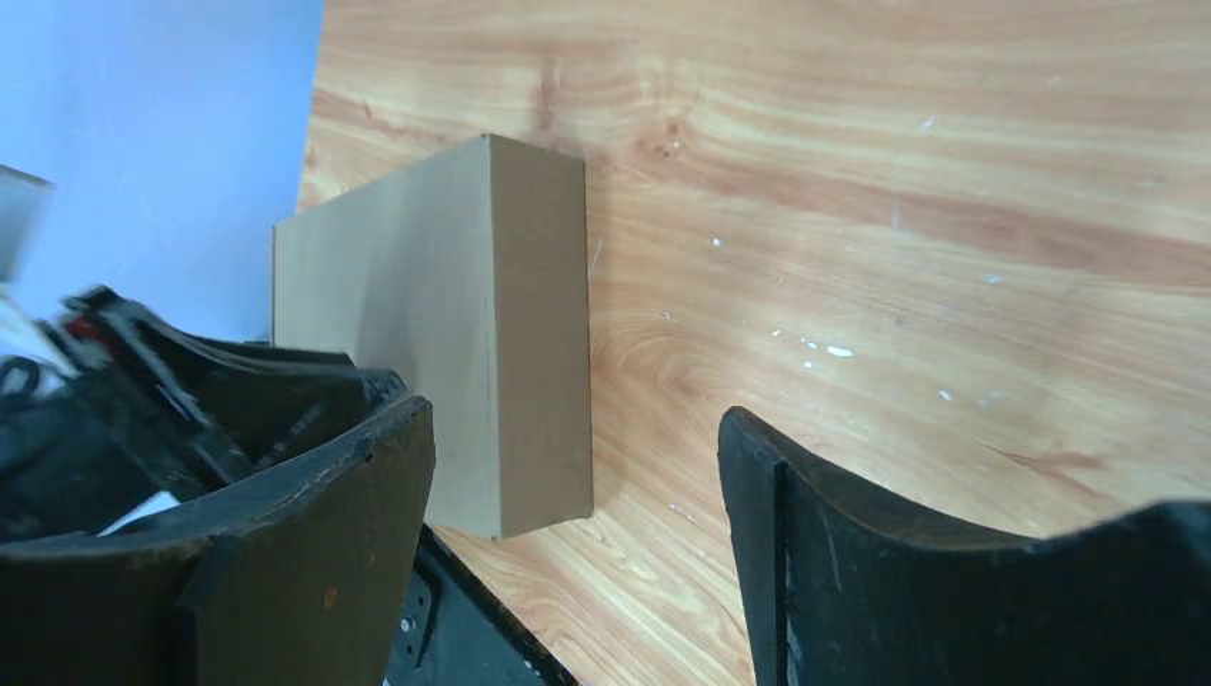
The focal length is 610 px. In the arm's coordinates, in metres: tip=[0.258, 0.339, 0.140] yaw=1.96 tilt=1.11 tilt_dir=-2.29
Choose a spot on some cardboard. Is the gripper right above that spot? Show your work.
Cardboard: at (430, 282)
Going straight down, the gripper lands at: (796, 395)
Gap right in the image ≈ -0.158 m
Gap up in the image ≈ 0.054 m
Image right, in the arm's axes = (cos(yaw), sin(yaw)) = (cos(1.96), sin(1.96)) = (-0.379, 0.925)
Image up, in the arm's axes = (-sin(yaw), cos(yaw)) = (-0.925, -0.379)
Move = gap right × image right + gap up × image up = -0.158 × (-0.379, 0.925) + 0.054 × (-0.925, -0.379) = (0.010, -0.167) m
Target = tip + move = (0.258, 0.339) + (0.010, -0.167) = (0.268, 0.172) m
Distance to move = √(0.010² + (-0.167)²) = 0.167 m
Lined up (within 0.02 m)? 0.167 ≥ 0.02, so no
